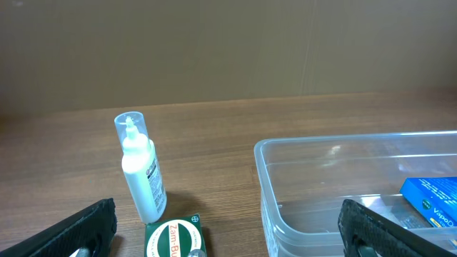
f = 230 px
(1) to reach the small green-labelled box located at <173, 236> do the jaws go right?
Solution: no
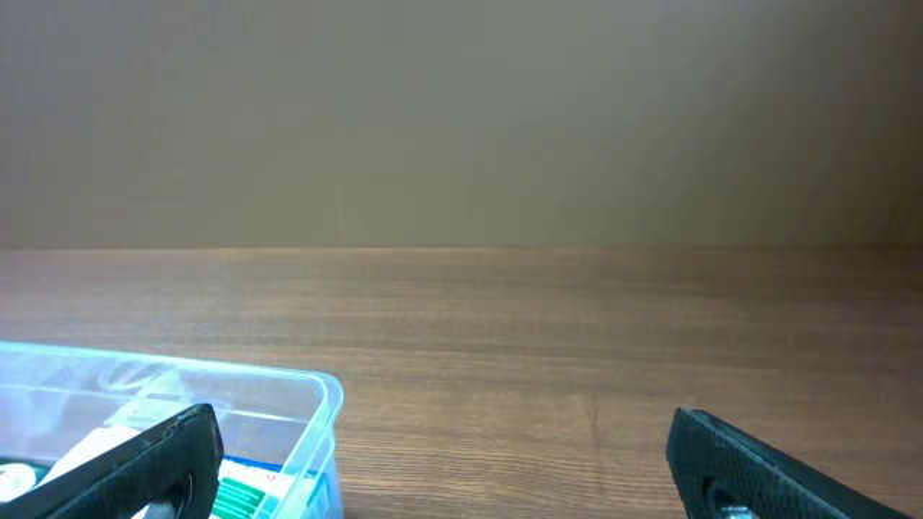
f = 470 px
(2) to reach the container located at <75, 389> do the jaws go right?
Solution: no
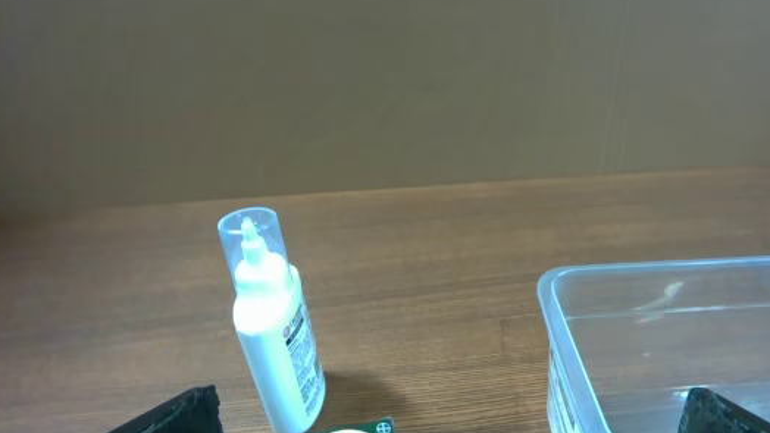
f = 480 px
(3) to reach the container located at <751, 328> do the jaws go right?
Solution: yes
